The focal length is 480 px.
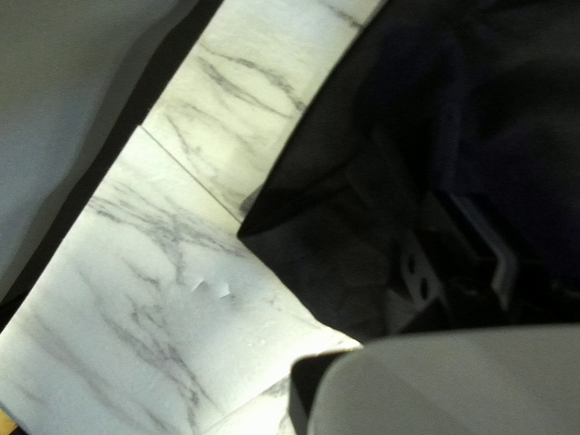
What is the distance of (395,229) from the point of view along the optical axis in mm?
215

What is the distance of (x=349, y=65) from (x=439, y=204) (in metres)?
0.084

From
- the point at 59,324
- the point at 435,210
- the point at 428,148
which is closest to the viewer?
the point at 435,210

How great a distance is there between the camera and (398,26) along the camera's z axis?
19.0 cm

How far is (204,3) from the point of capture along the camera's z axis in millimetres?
216

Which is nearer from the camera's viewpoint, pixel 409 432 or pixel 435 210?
pixel 409 432

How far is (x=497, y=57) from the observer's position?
18.7 centimetres

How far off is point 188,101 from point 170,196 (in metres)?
0.053

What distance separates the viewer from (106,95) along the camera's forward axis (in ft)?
0.843

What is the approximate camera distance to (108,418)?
0.350m

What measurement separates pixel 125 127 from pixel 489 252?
0.196m

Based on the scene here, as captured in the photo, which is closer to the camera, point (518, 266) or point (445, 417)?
point (445, 417)

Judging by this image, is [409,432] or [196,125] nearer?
[409,432]

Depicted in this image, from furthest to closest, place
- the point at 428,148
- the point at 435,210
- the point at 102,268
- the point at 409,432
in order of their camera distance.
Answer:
the point at 102,268
the point at 428,148
the point at 435,210
the point at 409,432

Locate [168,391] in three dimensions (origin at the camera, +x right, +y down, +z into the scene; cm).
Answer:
(-8.2, 11.7, 31.8)

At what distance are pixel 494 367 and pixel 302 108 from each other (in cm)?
16.3

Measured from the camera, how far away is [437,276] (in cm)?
12.4

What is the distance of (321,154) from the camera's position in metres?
0.219

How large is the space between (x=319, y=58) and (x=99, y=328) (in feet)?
0.747

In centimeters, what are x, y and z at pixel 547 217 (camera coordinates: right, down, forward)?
(10.3, 0.0, 20.4)

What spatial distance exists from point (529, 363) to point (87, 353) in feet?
1.052

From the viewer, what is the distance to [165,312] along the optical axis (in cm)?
29.1

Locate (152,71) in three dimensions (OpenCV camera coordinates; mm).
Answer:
(-69, -73, 239)
